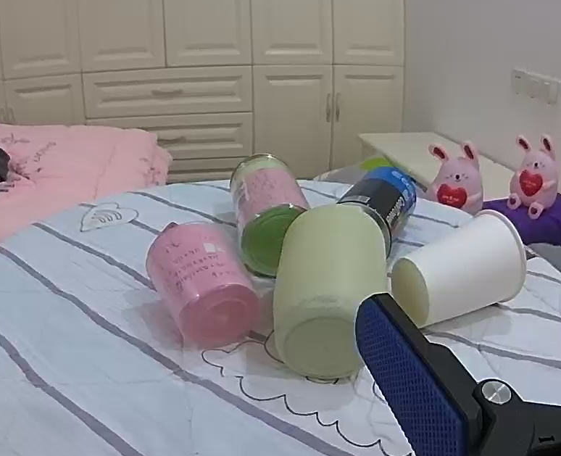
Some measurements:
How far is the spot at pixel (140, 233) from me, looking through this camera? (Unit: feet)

1.4 feet.

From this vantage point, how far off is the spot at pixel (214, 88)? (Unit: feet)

6.4 feet.

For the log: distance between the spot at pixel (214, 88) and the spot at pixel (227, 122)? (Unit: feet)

0.6 feet.

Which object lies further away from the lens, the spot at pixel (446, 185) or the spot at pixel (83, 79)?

The spot at pixel (83, 79).

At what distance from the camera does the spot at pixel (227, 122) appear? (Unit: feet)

6.6 feet.

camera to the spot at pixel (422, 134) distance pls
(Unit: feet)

6.2 feet.

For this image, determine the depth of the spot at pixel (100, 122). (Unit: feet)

6.2 feet.

